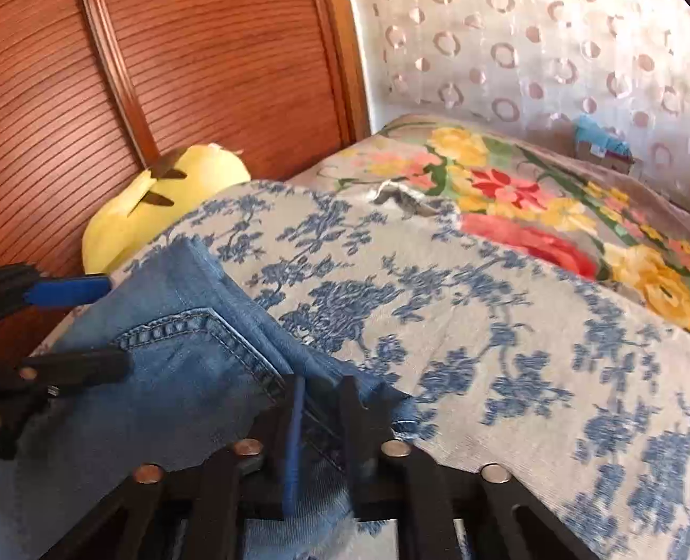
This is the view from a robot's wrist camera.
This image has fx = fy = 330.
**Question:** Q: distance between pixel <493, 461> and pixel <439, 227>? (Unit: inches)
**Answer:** That's roughly 6.7 inches.

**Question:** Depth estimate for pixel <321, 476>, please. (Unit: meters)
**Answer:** 0.107 meters.

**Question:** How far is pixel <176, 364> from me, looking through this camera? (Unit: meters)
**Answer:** It's 0.121 meters away.

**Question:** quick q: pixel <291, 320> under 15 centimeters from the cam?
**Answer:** No

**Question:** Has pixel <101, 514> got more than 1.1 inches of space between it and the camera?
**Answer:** Yes

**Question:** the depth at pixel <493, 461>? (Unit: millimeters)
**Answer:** Maybe 119 millimeters.

